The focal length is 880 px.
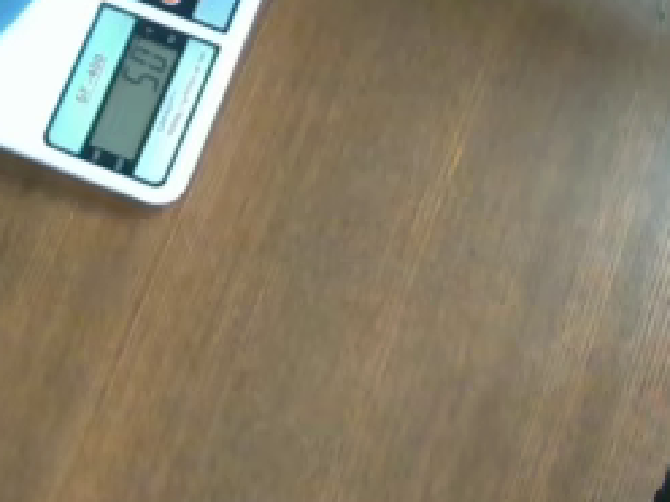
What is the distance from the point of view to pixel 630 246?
1.245ft

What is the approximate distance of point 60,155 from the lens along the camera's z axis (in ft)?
1.18

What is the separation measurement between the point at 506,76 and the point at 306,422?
172mm

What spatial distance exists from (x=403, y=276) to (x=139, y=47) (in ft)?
0.49

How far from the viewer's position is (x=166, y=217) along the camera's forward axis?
1.237 ft

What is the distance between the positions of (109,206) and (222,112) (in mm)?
65

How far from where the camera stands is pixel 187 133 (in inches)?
14.46

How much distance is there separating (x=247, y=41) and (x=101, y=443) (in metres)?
0.18

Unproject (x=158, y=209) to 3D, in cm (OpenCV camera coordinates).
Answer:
(-7.8, -1.8, 37.7)

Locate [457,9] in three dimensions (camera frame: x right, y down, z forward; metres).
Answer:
(0.054, -0.109, 0.393)

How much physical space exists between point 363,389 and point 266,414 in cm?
4.1

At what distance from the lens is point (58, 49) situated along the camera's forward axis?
0.36 m

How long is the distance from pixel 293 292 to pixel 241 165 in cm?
6.0

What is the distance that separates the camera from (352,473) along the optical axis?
1.193 feet

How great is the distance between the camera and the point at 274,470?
1.191ft

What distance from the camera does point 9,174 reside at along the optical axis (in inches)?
14.92

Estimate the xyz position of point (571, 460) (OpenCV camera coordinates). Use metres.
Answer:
(0.093, 0.083, 0.367)

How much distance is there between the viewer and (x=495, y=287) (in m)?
0.38
